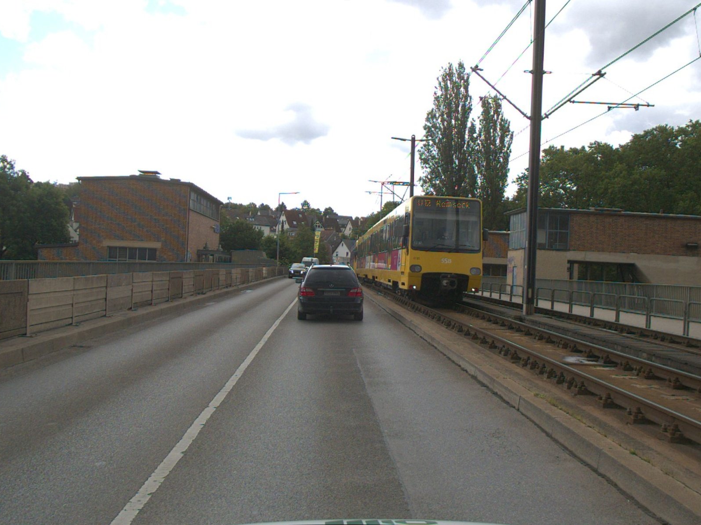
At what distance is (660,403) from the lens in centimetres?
799

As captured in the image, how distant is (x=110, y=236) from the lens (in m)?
71.7

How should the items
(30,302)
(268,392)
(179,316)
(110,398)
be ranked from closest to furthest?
(110,398), (268,392), (30,302), (179,316)

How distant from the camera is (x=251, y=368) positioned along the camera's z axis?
34.4 ft

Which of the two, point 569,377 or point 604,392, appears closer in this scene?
point 604,392

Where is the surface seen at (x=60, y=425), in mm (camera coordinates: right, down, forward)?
(-2784, 1485, 6764)

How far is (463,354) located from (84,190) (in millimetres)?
67612

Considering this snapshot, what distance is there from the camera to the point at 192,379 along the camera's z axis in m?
9.53

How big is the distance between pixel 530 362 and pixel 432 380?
6.10 feet

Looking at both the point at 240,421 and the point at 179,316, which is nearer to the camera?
the point at 240,421

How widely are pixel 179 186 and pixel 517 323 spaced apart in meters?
59.3

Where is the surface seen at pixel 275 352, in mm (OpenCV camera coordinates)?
(-1306, 1502, 12314)

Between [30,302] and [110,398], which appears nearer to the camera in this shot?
[110,398]

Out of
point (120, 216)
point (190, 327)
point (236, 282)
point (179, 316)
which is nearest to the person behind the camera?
point (190, 327)

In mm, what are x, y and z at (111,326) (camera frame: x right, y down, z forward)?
(-4933, 1259, 14604)

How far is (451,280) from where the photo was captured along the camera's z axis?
22891mm

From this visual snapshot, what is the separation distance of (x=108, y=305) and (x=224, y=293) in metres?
14.8

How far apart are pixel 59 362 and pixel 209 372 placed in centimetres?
247

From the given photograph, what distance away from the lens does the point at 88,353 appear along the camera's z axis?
38.8ft

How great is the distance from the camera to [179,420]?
693 cm

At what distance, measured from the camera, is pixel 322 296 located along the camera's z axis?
1765 centimetres

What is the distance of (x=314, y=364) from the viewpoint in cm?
1106

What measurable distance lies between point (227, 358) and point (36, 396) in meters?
3.62
